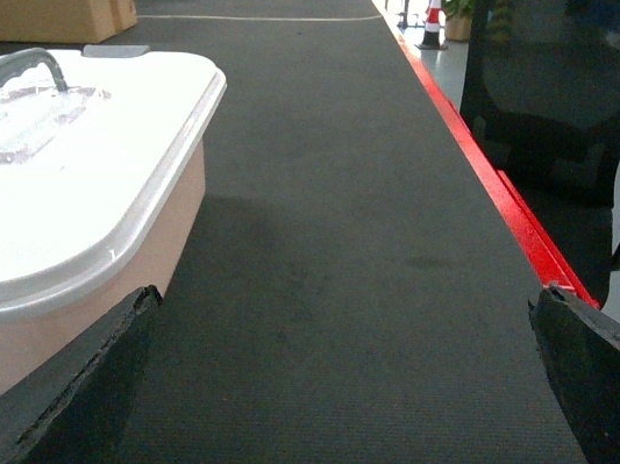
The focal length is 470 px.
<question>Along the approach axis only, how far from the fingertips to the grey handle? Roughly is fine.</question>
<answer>about 0.25 m</answer>
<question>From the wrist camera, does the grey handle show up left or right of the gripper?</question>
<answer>left</answer>
